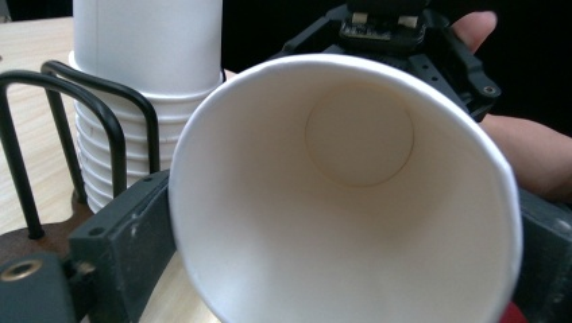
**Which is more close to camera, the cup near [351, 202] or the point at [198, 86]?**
the cup near [351, 202]

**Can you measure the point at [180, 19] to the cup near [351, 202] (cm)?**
12.3 cm

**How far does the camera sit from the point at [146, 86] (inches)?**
6.2 in

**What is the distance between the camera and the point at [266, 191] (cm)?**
10.3 cm

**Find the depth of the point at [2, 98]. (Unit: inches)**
5.5 in

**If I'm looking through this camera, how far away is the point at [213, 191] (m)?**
0.083 m

